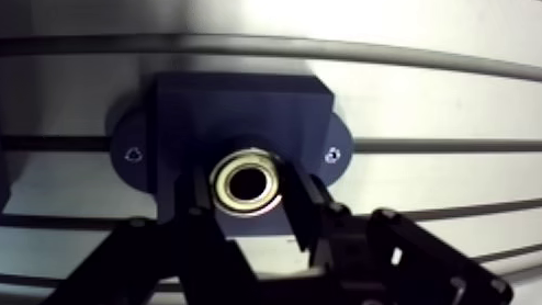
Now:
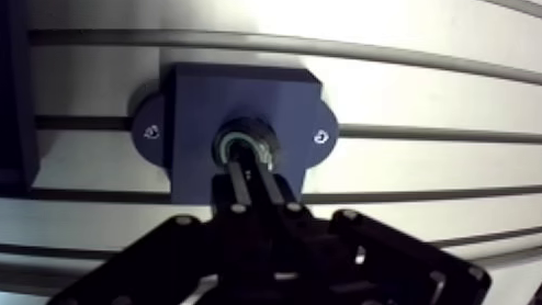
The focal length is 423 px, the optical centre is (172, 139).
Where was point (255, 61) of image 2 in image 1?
[253, 69]
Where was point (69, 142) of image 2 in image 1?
[43, 164]
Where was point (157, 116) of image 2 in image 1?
[138, 136]
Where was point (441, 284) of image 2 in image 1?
on the gripper
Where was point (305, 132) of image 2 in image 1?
[315, 150]
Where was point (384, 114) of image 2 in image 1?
[404, 125]
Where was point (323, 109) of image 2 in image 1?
[335, 123]
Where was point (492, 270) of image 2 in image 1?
[515, 285]
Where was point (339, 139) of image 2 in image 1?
[354, 156]
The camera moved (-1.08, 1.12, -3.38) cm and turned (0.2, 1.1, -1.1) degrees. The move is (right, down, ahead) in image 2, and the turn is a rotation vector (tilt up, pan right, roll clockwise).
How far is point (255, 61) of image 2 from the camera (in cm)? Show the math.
In image 1: (253, 69)
Lens distortion: small
Corrected for the turn = (253, 69) rotated by (-0.2, -1.1, 1.1) degrees = (246, 72)
Disparity in y = 72 - 61 = 11 px
Pixels from centre = 72 - 139 = -67 px
Depth = (focal length × move down - pixels from centre × move ahead) / disparity = (423 × 1.12 - (-67) × (-3.38)) / 11 = (473.76 - 226.46) / 11 = 247.3 / 11 = 22.5 cm
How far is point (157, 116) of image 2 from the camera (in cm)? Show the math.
In image 1: (138, 136)
Lens distortion: small
Corrected for the turn = (138, 136) rotated by (-0.2, -1.1, 1.1) degrees = (130, 137)
Disparity in x = 130 - 157 = -27 px
Pixels from centre = 130 - 172 = -42 px
Depth = (focal length × move right - pixels from centre × move ahead) / disparity = (423 × (-1.08) - (-42) × (-3.38)) / (-27) = (-456.84 - 141.96) / (-27) = -598.8 / (-27) = 22.2 cm
